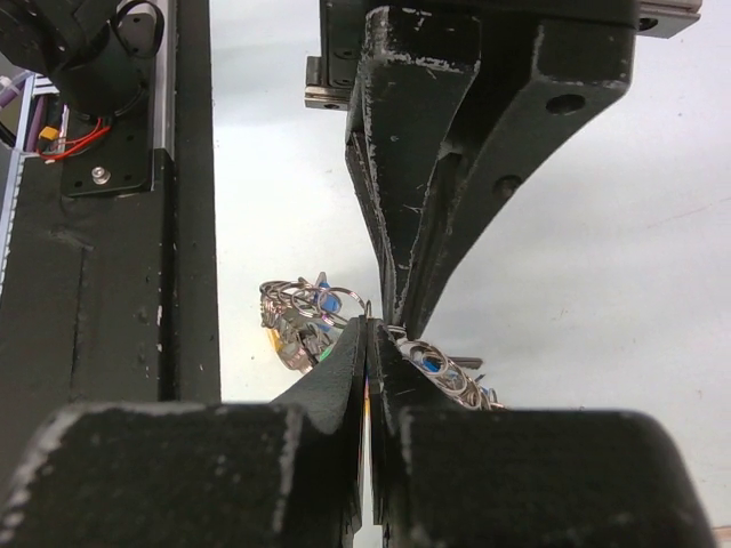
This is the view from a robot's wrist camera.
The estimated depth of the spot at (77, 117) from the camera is 38.4 cm.
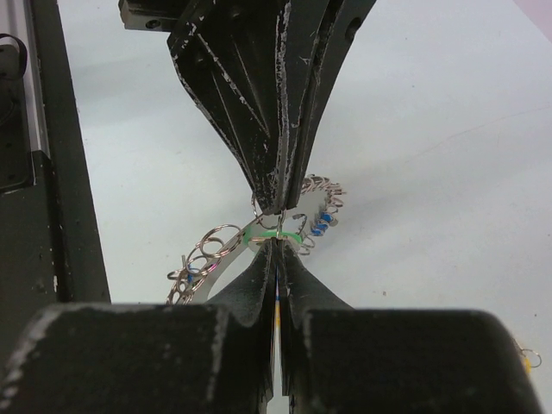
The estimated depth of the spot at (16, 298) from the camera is 29.7 cm.
